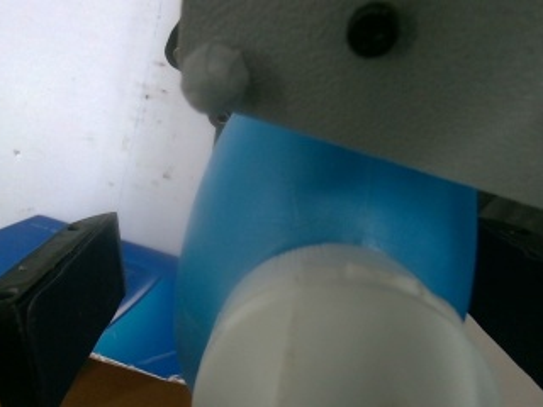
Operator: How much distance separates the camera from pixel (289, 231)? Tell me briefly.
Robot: Depth: 2.6 in.
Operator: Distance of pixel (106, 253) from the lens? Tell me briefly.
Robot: It's 3.4 in away.
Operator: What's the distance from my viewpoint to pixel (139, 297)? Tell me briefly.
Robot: Maybe 11.4 in.
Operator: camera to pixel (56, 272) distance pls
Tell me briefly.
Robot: Maybe 2.7 in.
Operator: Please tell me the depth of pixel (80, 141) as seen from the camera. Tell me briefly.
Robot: It's roughly 13.8 in from the lens.
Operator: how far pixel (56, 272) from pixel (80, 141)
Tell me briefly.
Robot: Best guess: 12.9 in.
